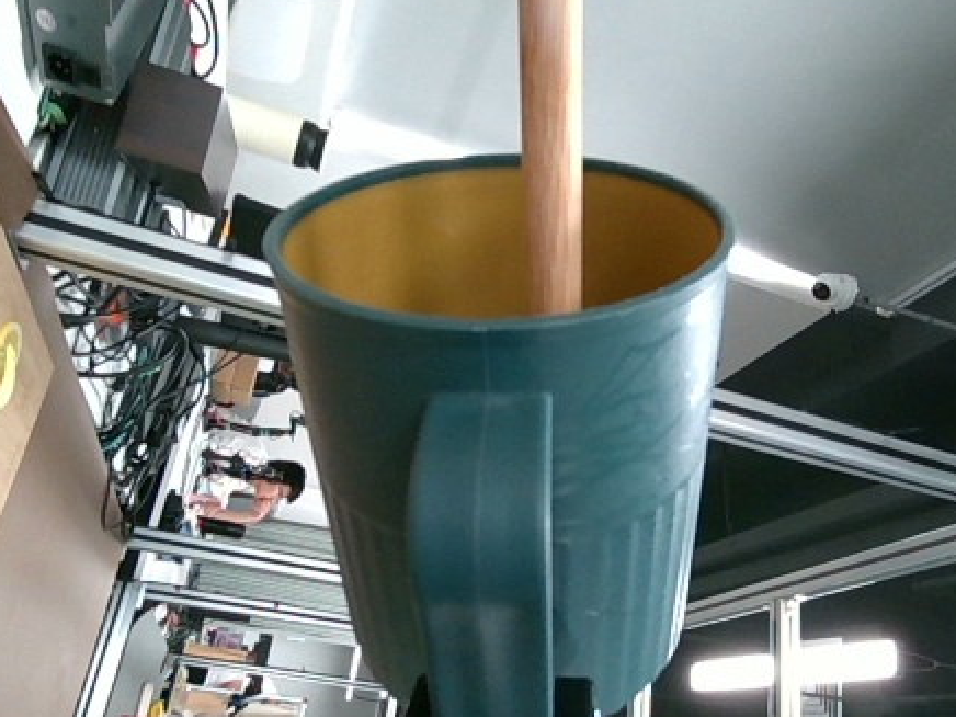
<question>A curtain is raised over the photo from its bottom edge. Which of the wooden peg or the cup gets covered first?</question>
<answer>the cup</answer>
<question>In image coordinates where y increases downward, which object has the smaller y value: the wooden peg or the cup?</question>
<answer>the wooden peg</answer>
